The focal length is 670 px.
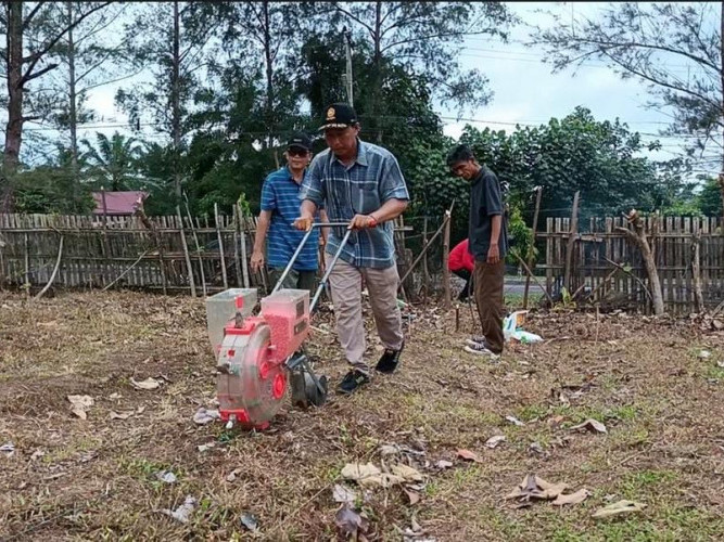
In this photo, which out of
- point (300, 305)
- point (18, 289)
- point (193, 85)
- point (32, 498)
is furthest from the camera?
point (193, 85)

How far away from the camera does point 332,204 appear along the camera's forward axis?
3899 millimetres

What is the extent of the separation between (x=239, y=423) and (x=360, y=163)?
1571mm

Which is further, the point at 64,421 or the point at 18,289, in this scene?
the point at 18,289

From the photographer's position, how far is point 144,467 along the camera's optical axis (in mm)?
2809

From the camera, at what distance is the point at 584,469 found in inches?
112

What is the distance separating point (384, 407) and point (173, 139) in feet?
56.1

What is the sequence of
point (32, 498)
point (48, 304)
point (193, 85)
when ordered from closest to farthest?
1. point (32, 498)
2. point (48, 304)
3. point (193, 85)

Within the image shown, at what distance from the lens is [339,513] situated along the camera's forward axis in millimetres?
2410

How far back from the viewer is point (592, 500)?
2.54 meters

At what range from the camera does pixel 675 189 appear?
646 inches

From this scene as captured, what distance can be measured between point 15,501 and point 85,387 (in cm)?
183

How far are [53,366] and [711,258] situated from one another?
730cm

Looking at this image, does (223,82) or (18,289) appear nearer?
(18,289)

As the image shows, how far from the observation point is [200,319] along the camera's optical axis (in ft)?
24.3

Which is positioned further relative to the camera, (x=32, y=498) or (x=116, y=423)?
(x=116, y=423)

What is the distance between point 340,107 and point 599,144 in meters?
14.6

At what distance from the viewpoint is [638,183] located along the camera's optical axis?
16.5 metres

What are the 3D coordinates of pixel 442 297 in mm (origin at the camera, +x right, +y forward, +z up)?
(1142, 9468, -378)

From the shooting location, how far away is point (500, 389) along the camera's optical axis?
174 inches

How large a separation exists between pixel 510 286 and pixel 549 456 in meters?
11.3

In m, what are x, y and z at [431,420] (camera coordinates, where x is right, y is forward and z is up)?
(0.37, 3.52, -0.79)

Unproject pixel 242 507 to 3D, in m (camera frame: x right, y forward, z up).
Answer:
(-0.44, 2.45, -0.87)
